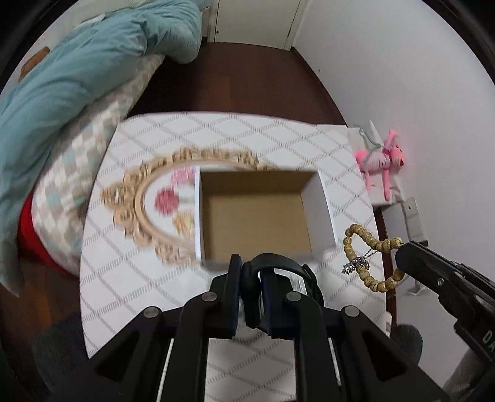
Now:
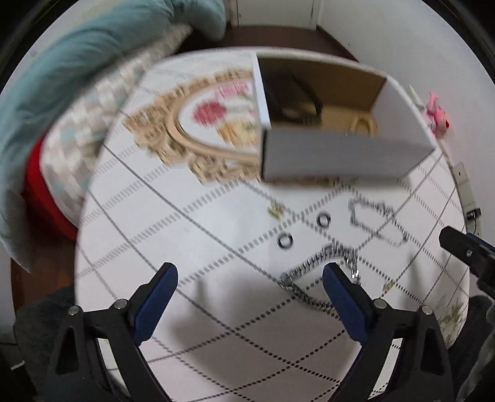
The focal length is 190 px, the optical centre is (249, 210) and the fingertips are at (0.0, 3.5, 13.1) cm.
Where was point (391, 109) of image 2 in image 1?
[315, 200]
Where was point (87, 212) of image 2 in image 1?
[84, 275]
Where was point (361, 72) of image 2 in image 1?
[291, 171]
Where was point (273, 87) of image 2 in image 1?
[212, 195]
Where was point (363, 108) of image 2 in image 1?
[295, 191]
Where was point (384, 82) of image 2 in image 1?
[312, 175]
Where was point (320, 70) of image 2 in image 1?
[254, 175]
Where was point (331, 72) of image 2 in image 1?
[263, 174]
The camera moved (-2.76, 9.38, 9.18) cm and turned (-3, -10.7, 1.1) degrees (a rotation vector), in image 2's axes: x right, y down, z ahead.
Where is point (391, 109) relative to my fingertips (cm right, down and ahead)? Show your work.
Same point in image 1: (315, 200)
Lens distortion: too large to triangulate
Depth by eye ≈ 16.3 cm
Right of the camera ≈ 17.9 cm
Down from the camera ≈ -12.6 cm
From the fingertips = (right, down, depth) − fingertips = (17.9, -12.6, 16.3) − (0.0, 3.5, 13.1) = (17.9, -16.1, 3.2) cm
Is that point where the fingertips would close? no
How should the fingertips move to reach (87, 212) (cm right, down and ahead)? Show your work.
Same point in image 1: (84, 275)
Lens distortion: too large to triangulate
Depth by eye ≈ 16.8 cm
Right of the camera ≈ -19.7 cm
Down from the camera ≈ 0.3 cm
From the fingertips = (right, down, depth) − fingertips = (-19.7, 0.3, 16.8) − (0.0, 3.5, 13.1) = (-19.7, -3.2, 3.7) cm
Is that point where the fingertips would close? no
